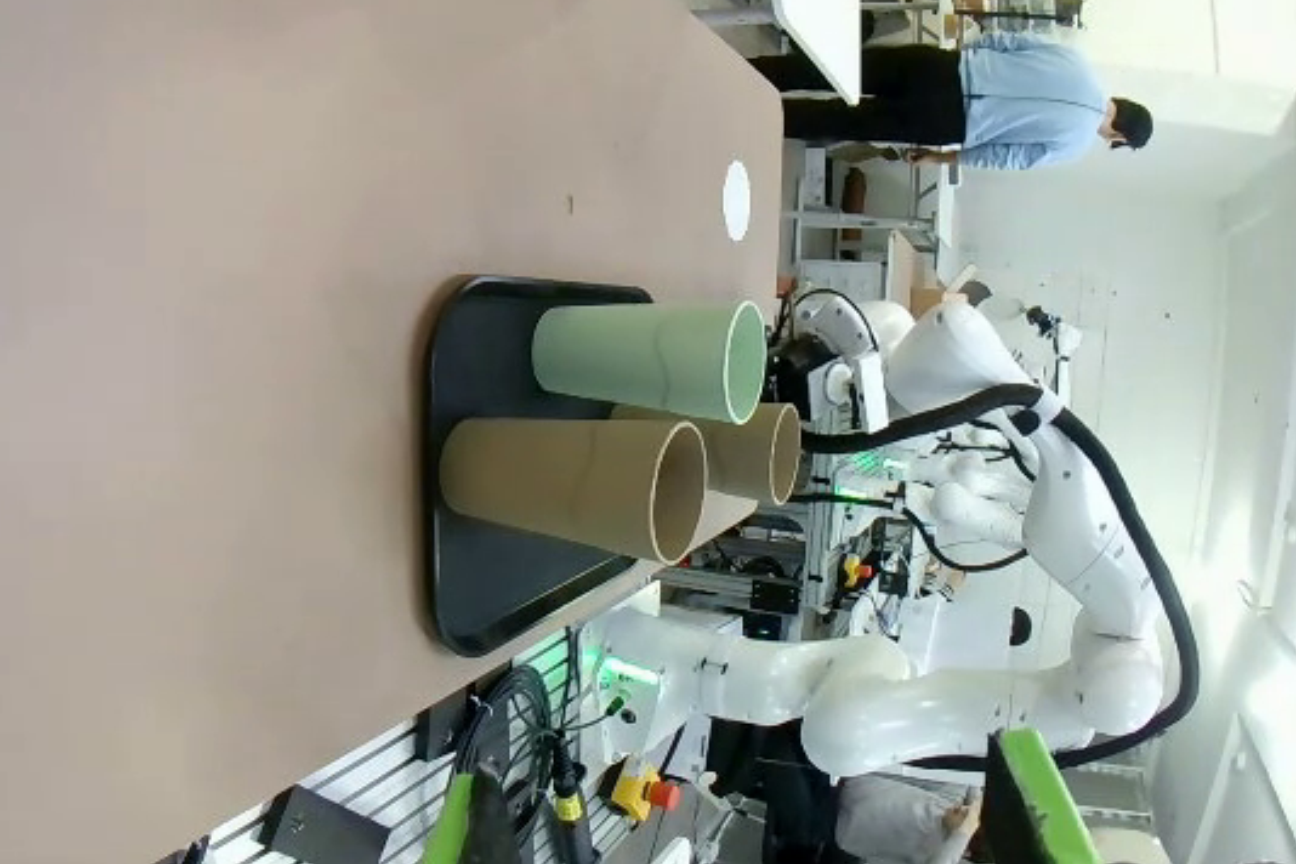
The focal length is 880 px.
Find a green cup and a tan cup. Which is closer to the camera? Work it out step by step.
Green cup: pixel (685, 360), depth ≈ 58.4 cm
Tan cup: pixel (610, 486), depth ≈ 50.0 cm
Compare the depths: 50.0 < 58.4
Closer: tan cup
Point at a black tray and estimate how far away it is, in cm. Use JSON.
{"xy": [498, 578], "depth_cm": 64.1}
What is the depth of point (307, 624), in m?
0.462
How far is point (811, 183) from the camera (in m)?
3.924
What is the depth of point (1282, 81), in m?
3.729
